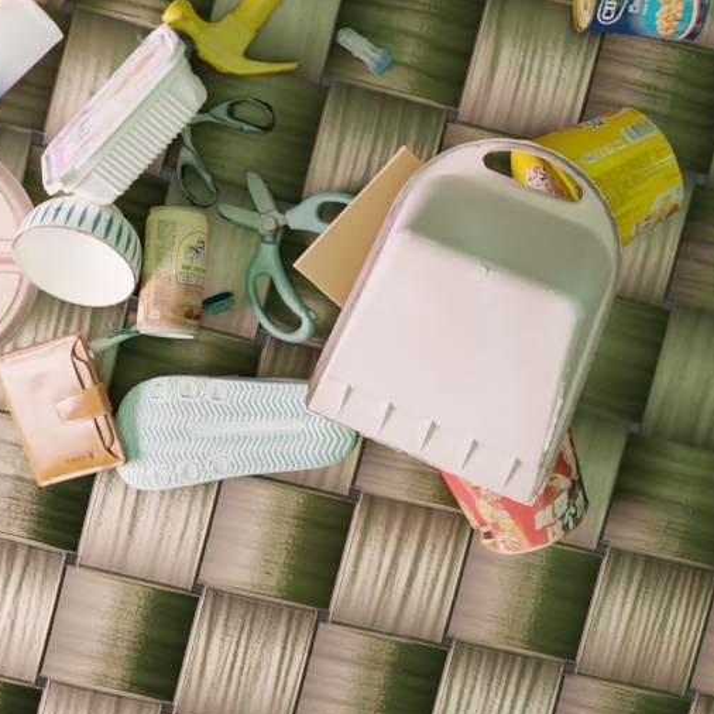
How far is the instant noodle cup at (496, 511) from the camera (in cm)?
119.7
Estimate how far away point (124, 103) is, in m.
1.123
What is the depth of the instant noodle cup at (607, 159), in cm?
118.5
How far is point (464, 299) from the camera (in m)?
1.051
